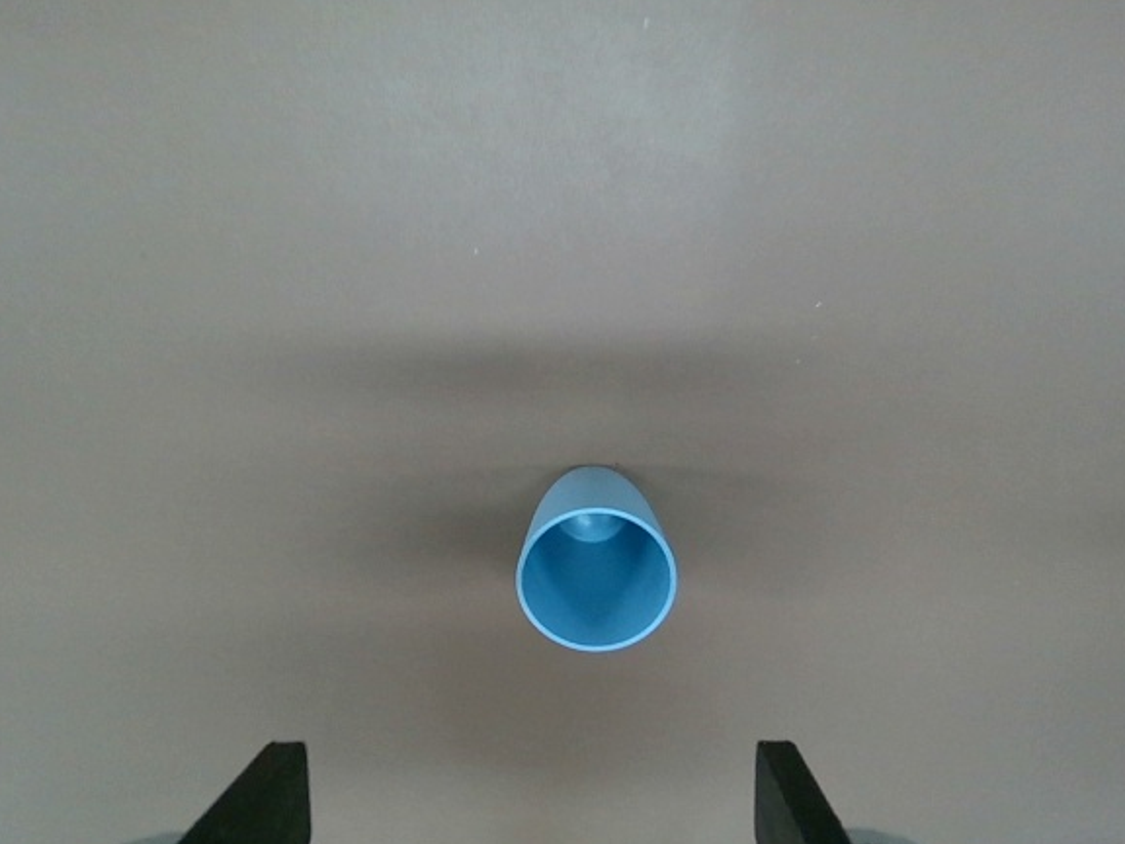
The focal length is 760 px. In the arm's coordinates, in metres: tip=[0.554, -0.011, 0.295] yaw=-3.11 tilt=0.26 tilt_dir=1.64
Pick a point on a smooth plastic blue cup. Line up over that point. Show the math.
Smooth plastic blue cup: at (596, 575)
Spot straight below the gripper: (557, 402)
Gap right in the image ≈ 0.021 m
Gap up in the image ≈ -0.102 m
Image right, in the arm's axes = (cos(yaw), sin(yaw)) = (cos(-3.11), sin(-3.11)) = (-1.000, -0.032)
Image up, in the arm's axes = (-sin(yaw), cos(yaw)) = (0.032, -1.000)
Move = gap right × image right + gap up × image up = 0.021 × (-1.000, -0.032) + (-0.102) × (0.032, -1.000) = (-0.024, 0.101) m
New position = tip + move = (0.554, -0.011) + (-0.024, 0.101) = (0.530, 0.090) m
Distance to move = √((-0.024)² + 0.101²) = 0.104 m
Lined up before the move (within 0.02 m)? 0.104 ≥ 0.02, so no
